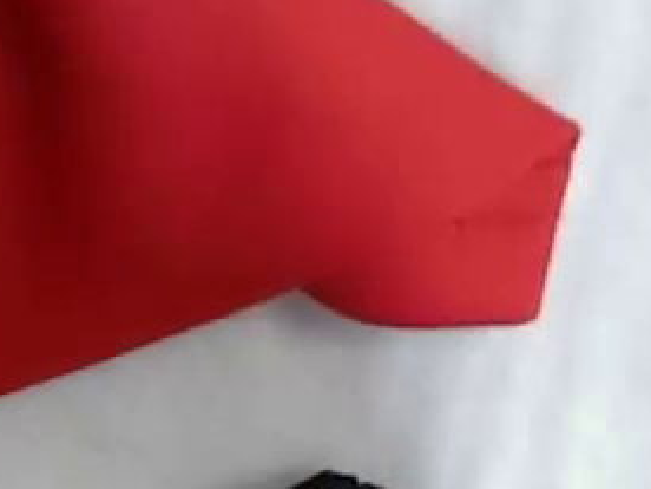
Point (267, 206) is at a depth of 11.8 centimeters.
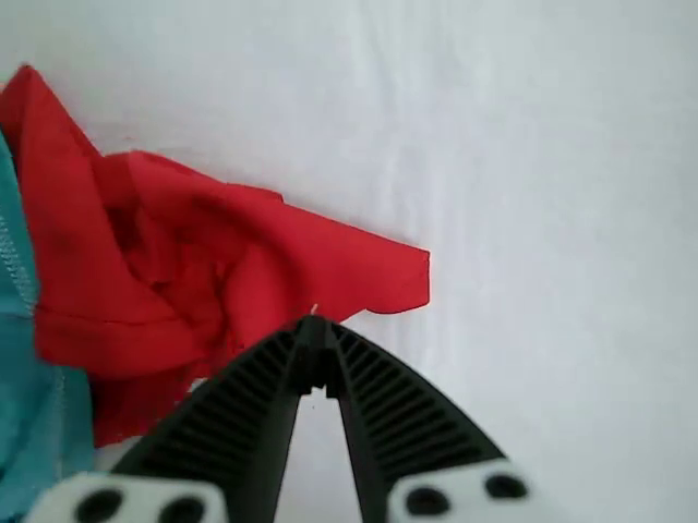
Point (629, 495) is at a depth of 20.0 centimeters.
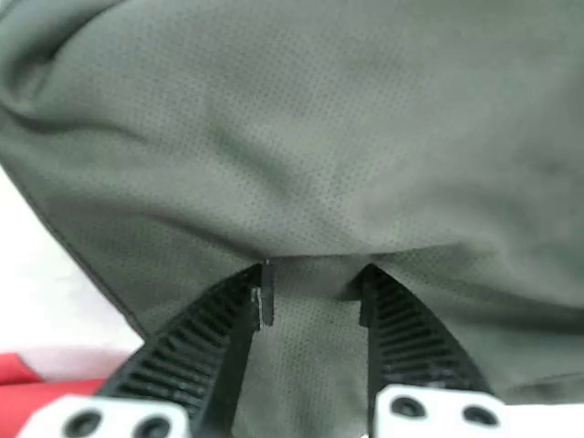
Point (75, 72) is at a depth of 10.4 centimeters.
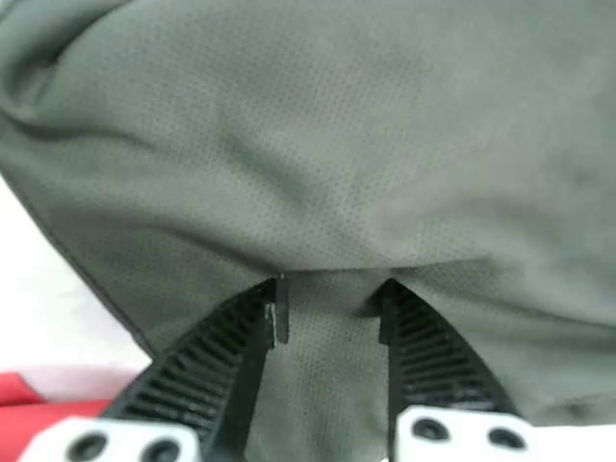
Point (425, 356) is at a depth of 9.4 centimeters.
